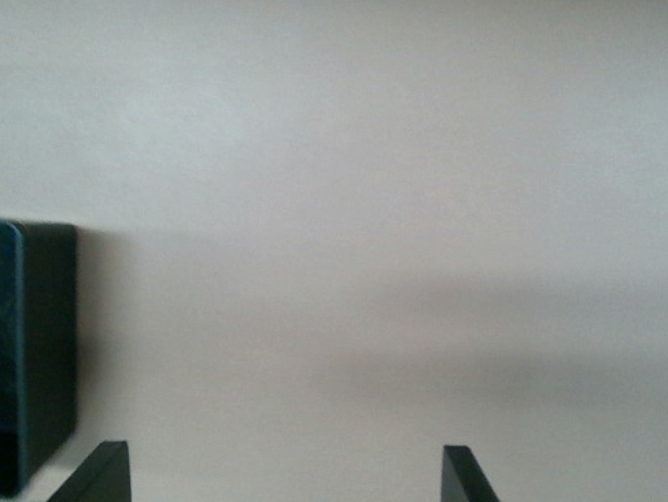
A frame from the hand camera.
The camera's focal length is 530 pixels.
What's the camera depth reading for the surface at 349,109?
48.7 centimetres
Let me know the depth of the surface at 612,170.
47.7 centimetres
Work out how far the surface at 392,213 is from the surface at 572,331.
20.1 centimetres
What depth does the camera see the surface at 572,331 at?
49.5 centimetres
distance from camera to the surface at 56,339?
47.9 centimetres
Give the depth of the surface at 392,213 relative to the camera.
49.4 centimetres
